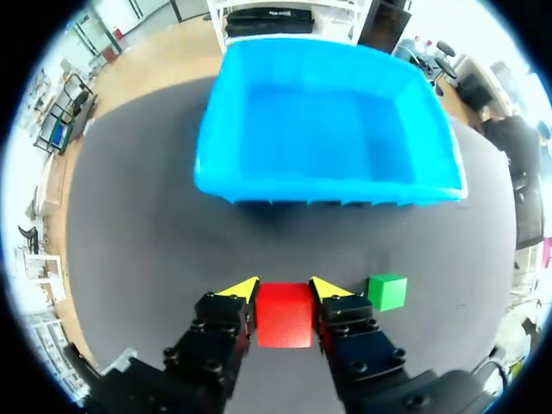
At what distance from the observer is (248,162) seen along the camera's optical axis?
0.565 ft

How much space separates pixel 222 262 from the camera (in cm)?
16.4

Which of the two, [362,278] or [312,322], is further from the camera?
[362,278]

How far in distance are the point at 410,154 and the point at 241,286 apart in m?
0.227

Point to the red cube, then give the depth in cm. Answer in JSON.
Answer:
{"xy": [283, 316], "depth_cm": 8.0}

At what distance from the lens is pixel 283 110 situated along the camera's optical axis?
0.179 meters

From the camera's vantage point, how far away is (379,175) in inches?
6.79

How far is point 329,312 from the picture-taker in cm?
6.5

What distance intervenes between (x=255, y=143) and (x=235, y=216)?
76 millimetres

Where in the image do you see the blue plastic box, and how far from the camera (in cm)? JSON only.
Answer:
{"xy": [327, 185], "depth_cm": 10.1}

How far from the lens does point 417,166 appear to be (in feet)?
0.554

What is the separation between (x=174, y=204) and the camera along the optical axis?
168mm

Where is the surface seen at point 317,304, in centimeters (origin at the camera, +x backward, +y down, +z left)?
(-8.0, 4.6, -1.6)

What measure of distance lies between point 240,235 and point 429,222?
0.725ft

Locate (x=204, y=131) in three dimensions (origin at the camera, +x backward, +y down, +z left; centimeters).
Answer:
(-10.3, -5.2, 5.2)

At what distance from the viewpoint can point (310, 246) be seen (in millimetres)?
166

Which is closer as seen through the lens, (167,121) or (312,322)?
(312,322)

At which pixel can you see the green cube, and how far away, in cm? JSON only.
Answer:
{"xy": [385, 291], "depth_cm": 13.2}

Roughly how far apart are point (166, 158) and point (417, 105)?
1.029 ft

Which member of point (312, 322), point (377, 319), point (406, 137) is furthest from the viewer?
point (406, 137)
